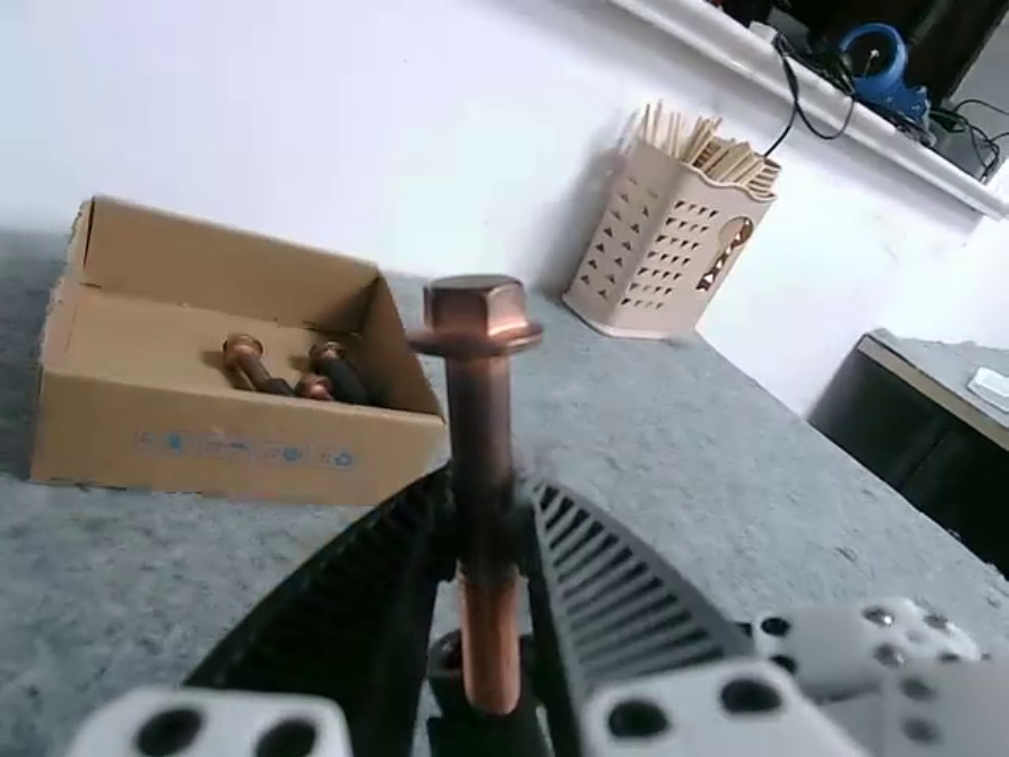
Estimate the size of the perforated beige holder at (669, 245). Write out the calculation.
True size: about 15.2 cm
Opposite edges: (629, 335), (701, 174)
Apparent size = sqrt((701 - 629)^2 + (335 - 174)^2) = 176 px
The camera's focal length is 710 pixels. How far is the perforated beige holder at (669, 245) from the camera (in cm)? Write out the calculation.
Distance from the camera = focal length * true size / apparent size = 710 * 15.2 / 176 = 61.3 cm
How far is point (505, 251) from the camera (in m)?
0.616
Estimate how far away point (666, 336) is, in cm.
68.9
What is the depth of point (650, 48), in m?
0.577
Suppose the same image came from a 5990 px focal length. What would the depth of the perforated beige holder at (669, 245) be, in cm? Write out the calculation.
Distance from the camera = focal length * true size / apparent size = 5990 * 15.2 / 176 = 517.3 cm
